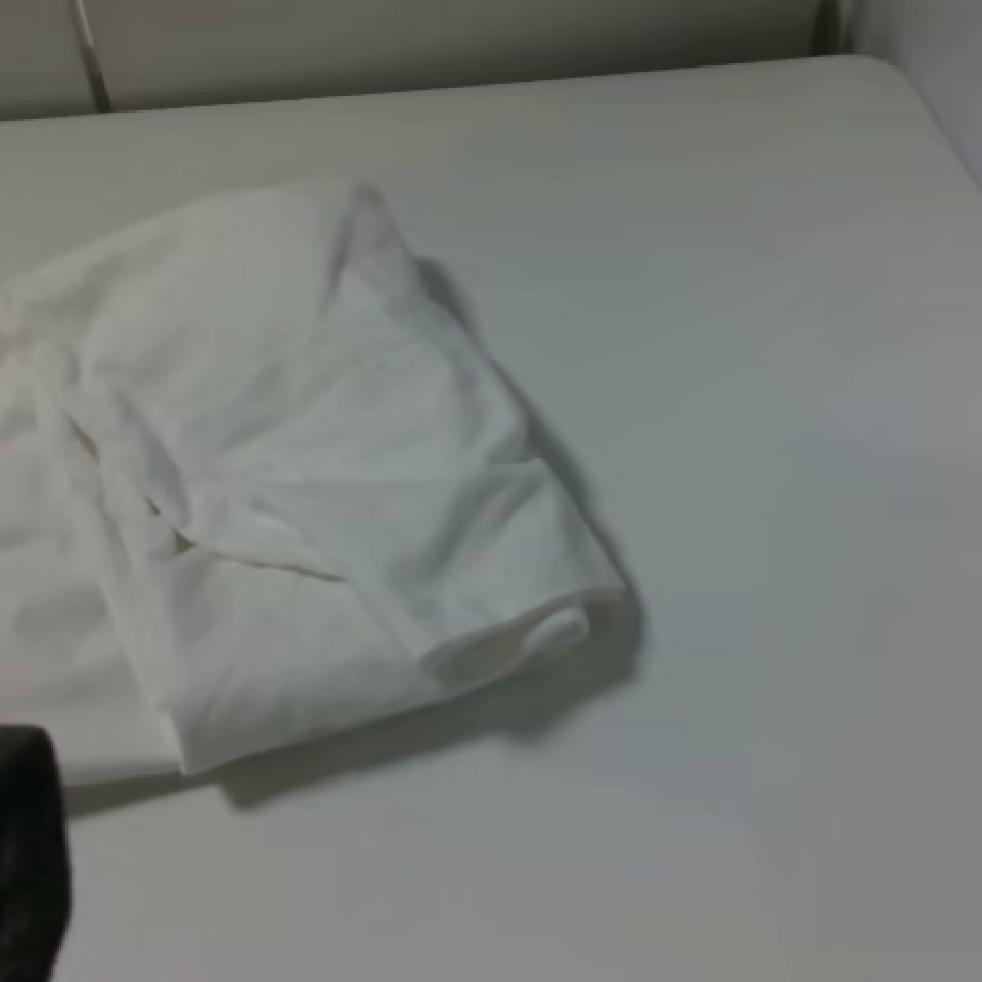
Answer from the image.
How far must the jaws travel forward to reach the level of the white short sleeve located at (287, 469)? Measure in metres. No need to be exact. 0.36 metres
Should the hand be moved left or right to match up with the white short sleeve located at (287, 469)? left
